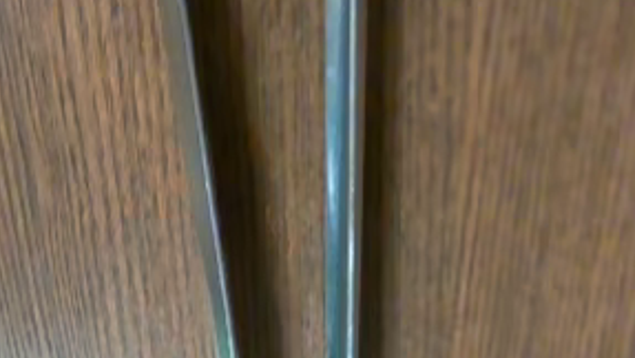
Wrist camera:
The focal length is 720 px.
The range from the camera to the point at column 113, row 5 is 13.7 cm.
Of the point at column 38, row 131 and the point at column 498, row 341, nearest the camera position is the point at column 38, row 131.
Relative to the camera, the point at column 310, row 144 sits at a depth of 14.9 cm.
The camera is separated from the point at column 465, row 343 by 16.2 cm.
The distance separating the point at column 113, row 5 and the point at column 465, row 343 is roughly 10.3 cm.
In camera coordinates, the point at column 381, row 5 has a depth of 14.4 cm.
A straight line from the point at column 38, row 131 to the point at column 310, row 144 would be 5.5 cm long.
